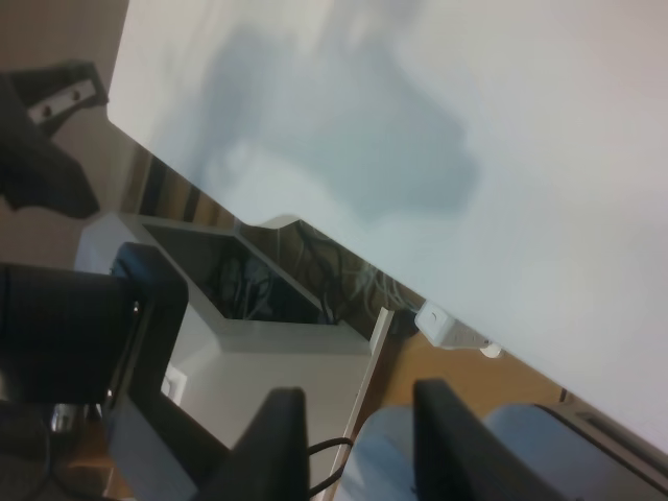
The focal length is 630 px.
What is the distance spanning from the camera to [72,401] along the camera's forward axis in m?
0.398

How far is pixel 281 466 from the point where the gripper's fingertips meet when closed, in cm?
3.3

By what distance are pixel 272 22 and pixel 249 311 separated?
1070mm

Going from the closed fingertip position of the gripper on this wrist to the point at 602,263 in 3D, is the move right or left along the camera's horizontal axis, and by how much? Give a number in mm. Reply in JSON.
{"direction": "right", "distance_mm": 97}

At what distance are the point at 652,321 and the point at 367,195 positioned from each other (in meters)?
0.170

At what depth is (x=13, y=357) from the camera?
0.355 metres

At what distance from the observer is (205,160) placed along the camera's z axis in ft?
1.667

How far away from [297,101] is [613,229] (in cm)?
24.2

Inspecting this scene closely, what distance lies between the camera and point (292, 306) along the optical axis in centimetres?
155.2

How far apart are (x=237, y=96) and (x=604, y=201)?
315 mm

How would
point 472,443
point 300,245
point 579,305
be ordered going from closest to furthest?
point 472,443 → point 579,305 → point 300,245

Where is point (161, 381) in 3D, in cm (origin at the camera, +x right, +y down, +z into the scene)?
(-10.9, 8.1, 39.9)

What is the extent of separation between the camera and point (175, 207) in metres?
1.943

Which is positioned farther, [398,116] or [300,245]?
[300,245]

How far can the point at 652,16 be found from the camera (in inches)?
9.45

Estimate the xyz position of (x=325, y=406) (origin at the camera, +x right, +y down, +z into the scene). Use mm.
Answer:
(-24, 330, 1354)

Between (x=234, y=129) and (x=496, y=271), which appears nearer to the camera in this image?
(x=496, y=271)

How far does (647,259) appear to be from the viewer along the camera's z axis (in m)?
0.227

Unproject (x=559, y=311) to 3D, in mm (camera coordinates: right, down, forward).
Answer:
(87, 23, 249)

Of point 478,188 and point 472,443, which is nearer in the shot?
point 472,443

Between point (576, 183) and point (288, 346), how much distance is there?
1029 mm

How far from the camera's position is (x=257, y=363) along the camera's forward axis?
1167mm

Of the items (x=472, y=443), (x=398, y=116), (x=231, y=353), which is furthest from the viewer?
(x=231, y=353)

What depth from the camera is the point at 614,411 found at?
22.7 centimetres

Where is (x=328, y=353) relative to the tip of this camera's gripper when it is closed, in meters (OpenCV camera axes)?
(-0.019, 0.178, 1.178)

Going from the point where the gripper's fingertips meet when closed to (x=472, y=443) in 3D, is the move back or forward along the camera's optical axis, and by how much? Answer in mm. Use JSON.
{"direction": "back", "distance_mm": 29}

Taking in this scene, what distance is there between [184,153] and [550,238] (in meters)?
0.360
